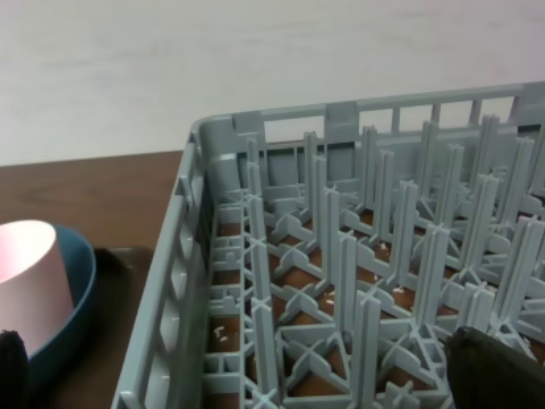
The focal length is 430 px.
The distance between the lens and the spot at (207, 104) is 58cm.
In the real scene, the spot at (188, 193) and the spot at (9, 42) are separated by 41cm, point to point.
From where the picture was taken, the spot at (385, 352) is about 28cm away.
Seen from the camera, the spot at (9, 42) lies at a depth of 53cm.
The range from the camera to the spot at (137, 181) is 54cm.
